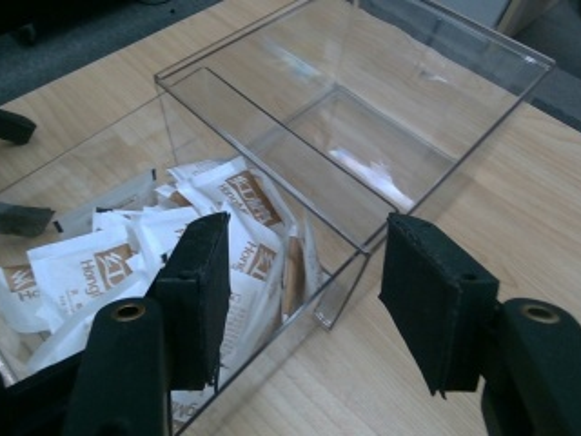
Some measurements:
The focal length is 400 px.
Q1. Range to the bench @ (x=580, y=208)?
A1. 0.330 meters.

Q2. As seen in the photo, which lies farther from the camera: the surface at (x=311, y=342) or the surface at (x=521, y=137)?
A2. The surface at (x=521, y=137).

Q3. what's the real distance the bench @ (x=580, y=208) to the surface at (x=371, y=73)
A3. 0.205 meters.

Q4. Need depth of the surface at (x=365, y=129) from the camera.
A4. 0.359 meters.

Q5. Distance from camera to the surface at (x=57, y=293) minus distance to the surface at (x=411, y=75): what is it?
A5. -0.133 meters.

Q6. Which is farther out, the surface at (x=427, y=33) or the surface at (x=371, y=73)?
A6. The surface at (x=371, y=73).

